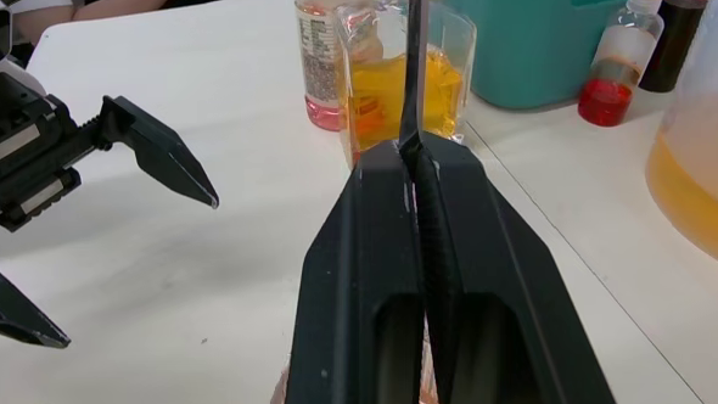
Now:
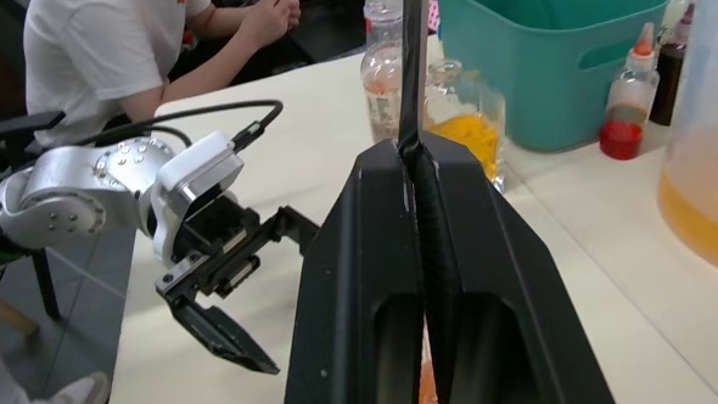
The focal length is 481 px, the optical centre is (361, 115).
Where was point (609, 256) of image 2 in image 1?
[589, 239]
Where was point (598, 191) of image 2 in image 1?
[576, 160]
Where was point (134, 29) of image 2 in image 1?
out of view
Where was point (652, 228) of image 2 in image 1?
[641, 208]
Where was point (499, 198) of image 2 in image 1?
on the gripper
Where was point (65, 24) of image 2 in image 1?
out of view
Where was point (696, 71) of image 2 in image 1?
out of view
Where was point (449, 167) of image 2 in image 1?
on the gripper
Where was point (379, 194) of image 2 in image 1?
on the gripper
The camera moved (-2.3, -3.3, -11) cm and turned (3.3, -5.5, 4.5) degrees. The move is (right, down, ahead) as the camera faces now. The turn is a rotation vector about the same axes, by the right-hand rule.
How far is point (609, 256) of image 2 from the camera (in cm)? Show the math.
In image 1: (589, 239)
Lens distortion: small
Corrected for the turn = (589, 239) rotated by (-3.3, 5.5, -4.5) degrees = (664, 255)
Shift in x = 664 - 609 = 55 px
Pixels from centre = 664 - 361 = 303 px
Depth = (focal length × move right - pixels from centre × move ahead) / shift = (481 × (-2.3) - 303 × (-11)) / 55 = (-1106.3 - (-3333)) / 55 = 2226.7 / 55 = 40.5 cm
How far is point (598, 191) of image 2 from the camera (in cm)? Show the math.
In image 1: (576, 160)
Lens distortion: small
Corrected for the turn = (576, 160) rotated by (-3.3, 5.5, -4.5) degrees = (640, 171)
Shift in x = 640 - 598 = 42 px
Pixels from centre = 640 - 361 = 279 px
Depth = (focal length × move right - pixels from centre × move ahead) / shift = (481 × (-2.3) - 279 × (-11)) / 42 = (-1106.3 - (-3069)) / 42 = 1962.7 / 42 = 46.7 cm
